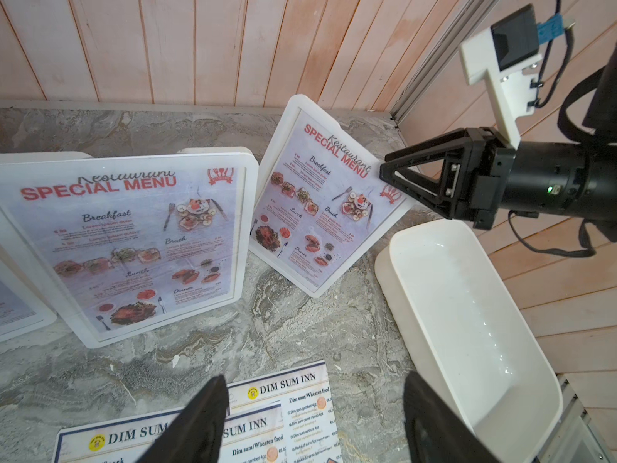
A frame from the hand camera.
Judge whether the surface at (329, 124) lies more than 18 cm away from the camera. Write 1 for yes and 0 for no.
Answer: 1
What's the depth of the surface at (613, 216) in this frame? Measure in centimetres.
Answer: 19.3
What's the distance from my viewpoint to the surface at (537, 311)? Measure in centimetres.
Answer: 57.2
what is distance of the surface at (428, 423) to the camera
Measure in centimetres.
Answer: 7.1
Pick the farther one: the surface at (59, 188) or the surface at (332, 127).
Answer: surface at (332, 127)
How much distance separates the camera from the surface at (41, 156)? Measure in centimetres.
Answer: 15.1
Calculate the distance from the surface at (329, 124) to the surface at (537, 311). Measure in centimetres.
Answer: 64.2
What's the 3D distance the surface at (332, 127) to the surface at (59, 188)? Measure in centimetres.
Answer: 22.5
